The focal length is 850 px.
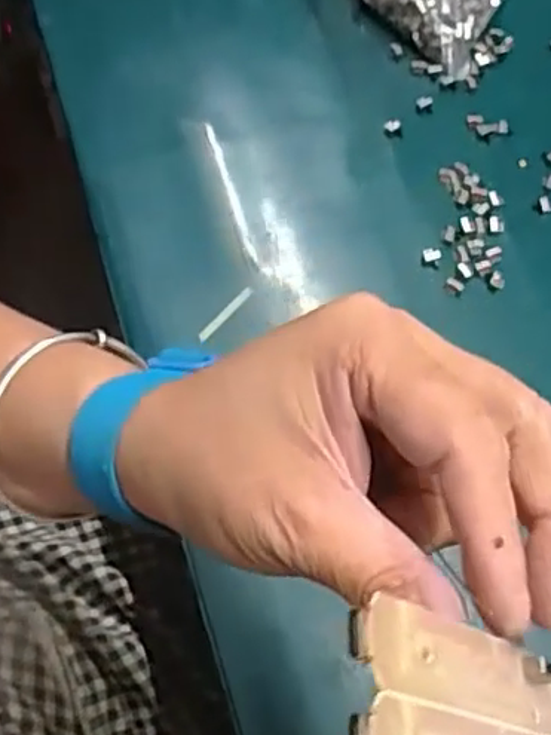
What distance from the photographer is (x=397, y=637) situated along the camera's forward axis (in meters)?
0.148

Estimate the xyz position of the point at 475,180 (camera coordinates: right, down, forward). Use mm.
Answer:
(112, -104, 474)

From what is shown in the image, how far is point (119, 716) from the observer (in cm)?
40.8

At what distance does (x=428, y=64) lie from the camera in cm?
51.6

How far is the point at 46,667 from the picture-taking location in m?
0.385

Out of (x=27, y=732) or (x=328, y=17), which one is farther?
(x=328, y=17)

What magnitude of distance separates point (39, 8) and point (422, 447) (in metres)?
0.449

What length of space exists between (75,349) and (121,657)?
8.20 inches

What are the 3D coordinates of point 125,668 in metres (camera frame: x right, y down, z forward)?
(-0.074, 0.150, 0.422)

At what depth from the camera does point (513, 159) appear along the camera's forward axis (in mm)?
487

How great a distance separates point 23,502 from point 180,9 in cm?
37.6

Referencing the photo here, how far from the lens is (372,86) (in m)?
0.510

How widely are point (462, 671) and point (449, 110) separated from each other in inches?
16.07

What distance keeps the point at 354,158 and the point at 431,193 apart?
0.164 feet

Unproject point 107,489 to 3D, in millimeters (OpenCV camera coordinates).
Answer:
(-47, 34, 238)

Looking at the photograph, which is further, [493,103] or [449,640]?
[493,103]

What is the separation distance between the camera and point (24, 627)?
15.49 inches

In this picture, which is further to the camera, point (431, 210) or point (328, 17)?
point (328, 17)

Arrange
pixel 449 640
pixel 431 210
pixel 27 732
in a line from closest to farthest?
1. pixel 449 640
2. pixel 27 732
3. pixel 431 210

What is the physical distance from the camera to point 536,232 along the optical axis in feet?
1.515

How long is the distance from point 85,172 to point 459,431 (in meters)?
0.323

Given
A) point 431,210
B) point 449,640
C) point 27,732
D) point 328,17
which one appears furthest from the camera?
point 328,17

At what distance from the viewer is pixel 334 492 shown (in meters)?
0.204
